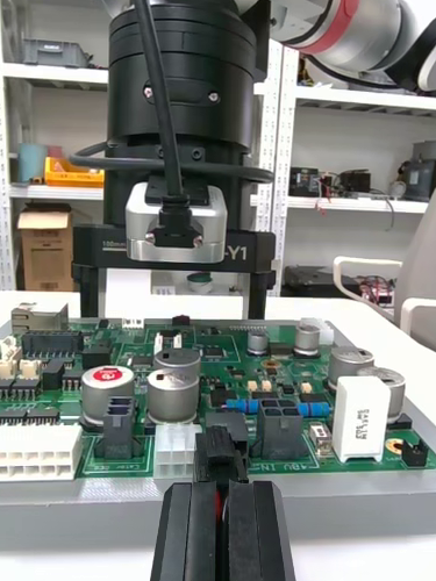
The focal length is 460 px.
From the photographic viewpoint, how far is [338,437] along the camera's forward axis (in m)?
0.14

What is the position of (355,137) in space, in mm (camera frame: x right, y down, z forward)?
(859, -960, 2818)

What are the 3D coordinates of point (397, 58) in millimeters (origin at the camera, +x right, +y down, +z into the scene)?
(159, -207, 397)

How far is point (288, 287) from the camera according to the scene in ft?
8.49

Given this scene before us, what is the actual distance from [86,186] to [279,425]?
2.46 meters

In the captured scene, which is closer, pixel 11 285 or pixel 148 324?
pixel 148 324

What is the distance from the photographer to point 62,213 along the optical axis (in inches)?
98.67

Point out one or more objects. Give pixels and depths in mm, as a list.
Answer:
- small black plug (221, 457): 116 mm

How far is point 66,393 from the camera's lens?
7.24 inches

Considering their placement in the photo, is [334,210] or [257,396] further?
[334,210]

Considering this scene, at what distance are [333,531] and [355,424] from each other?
0.03 metres

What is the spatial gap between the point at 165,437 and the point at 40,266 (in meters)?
2.51

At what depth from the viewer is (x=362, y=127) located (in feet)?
9.21

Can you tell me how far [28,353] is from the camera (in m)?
0.22

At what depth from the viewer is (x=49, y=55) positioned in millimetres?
2185

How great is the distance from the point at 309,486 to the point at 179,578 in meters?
0.06

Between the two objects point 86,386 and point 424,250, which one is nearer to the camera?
point 86,386

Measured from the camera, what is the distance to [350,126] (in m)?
2.80
